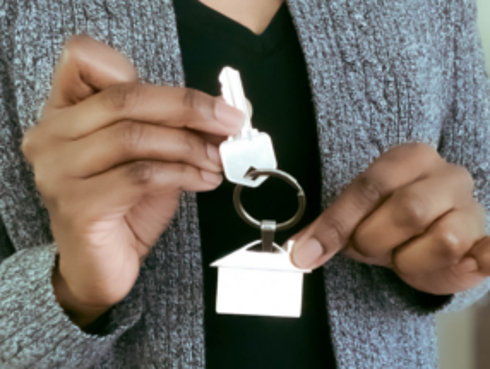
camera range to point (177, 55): 46.1 centimetres
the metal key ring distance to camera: 40.2 centimetres
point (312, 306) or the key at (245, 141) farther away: point (312, 306)
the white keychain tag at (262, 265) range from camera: 40.4 centimetres
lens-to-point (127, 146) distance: 36.2 centimetres
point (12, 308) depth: 44.0 centimetres
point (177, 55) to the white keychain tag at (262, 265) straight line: 13.0 centimetres
